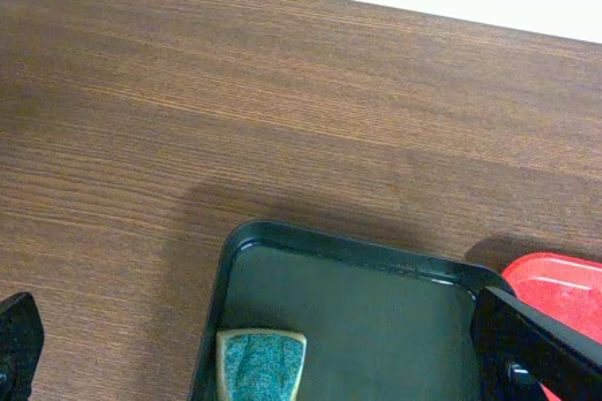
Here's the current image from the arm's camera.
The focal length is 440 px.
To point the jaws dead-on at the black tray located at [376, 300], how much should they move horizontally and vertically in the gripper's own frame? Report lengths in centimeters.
right by 8.0 / down by 14.8
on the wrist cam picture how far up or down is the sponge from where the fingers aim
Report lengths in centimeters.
down by 14.6
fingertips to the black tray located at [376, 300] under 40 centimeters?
yes
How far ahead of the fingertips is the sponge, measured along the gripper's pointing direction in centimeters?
11.2
